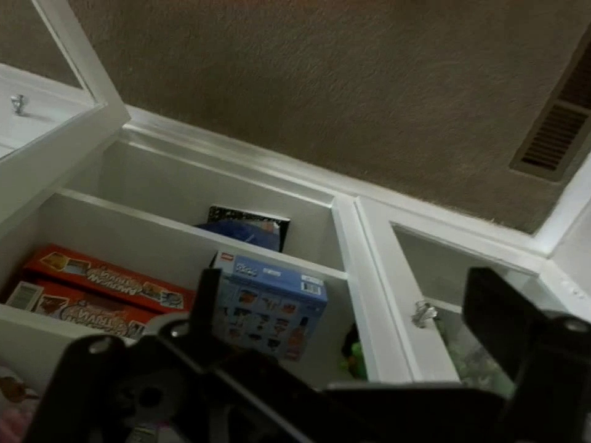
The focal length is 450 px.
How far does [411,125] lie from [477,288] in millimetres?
1004

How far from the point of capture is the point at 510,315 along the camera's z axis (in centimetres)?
13.6

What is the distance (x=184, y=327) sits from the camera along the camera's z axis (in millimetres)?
114

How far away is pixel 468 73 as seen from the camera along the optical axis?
1052 millimetres

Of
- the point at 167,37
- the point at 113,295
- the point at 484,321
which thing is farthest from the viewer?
the point at 167,37

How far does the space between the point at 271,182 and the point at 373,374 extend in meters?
0.575

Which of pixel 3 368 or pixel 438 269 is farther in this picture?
pixel 438 269

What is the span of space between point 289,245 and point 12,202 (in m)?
0.668

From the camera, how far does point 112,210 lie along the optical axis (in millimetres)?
724

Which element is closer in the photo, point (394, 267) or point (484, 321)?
point (484, 321)

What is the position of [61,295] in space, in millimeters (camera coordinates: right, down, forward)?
(-366, 115, 680)

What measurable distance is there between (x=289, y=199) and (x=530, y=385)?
0.968 m

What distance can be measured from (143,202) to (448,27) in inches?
30.87

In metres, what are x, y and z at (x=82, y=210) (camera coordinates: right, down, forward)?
(-0.352, -0.018, 0.722)

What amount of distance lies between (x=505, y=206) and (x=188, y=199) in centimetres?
81.3

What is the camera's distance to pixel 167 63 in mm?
1013

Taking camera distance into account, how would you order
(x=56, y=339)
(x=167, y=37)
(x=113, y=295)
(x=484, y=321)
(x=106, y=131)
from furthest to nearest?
(x=167, y=37) > (x=106, y=131) > (x=113, y=295) > (x=56, y=339) > (x=484, y=321)

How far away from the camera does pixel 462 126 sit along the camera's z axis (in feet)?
3.645

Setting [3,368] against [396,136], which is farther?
[396,136]

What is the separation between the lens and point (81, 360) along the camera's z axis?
98 millimetres

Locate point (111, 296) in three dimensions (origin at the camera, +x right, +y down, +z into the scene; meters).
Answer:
(-0.297, 0.121, 0.707)

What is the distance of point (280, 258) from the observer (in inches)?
30.80

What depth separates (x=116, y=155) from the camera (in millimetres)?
989
